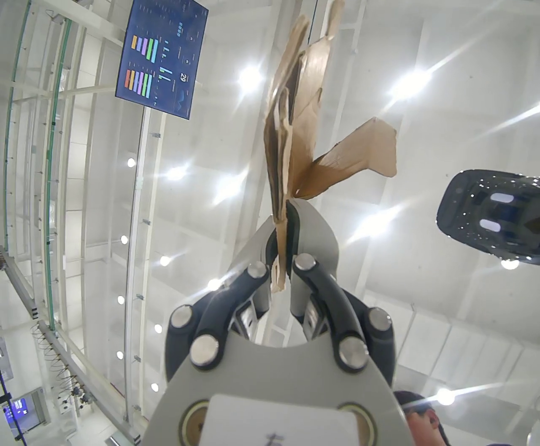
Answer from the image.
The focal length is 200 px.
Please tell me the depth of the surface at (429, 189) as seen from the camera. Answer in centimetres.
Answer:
About 268.8 cm
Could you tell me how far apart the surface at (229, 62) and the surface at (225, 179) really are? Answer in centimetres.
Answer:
About 225.3 cm
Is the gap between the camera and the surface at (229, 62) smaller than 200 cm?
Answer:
Nope
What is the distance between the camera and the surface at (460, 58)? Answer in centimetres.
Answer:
About 248.1 cm
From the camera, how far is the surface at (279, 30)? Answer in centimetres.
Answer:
About 318.0 cm
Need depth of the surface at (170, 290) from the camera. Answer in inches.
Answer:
About 179.6 in
